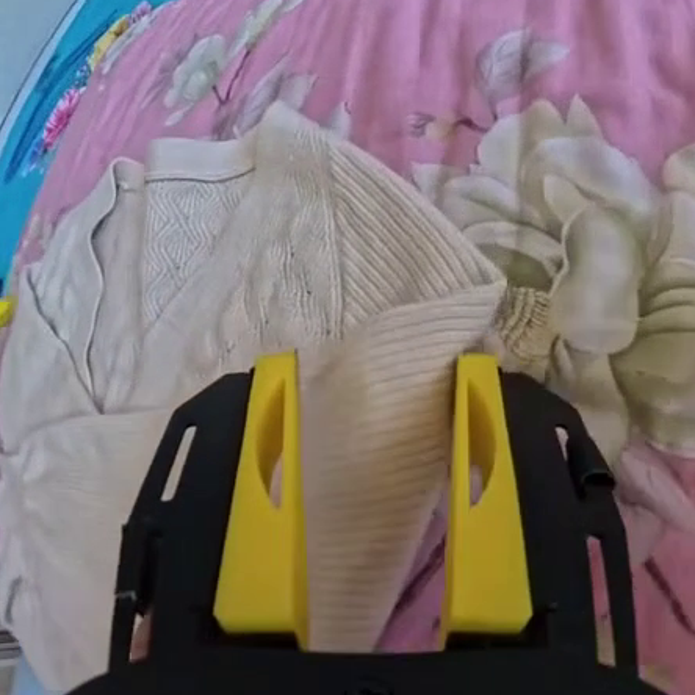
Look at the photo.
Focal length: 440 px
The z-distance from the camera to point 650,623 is 12 cm.
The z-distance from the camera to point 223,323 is 29 cm.
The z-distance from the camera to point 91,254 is 41 cm.
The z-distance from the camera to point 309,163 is 27 cm.
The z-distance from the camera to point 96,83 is 65 cm.
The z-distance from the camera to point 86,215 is 42 cm.
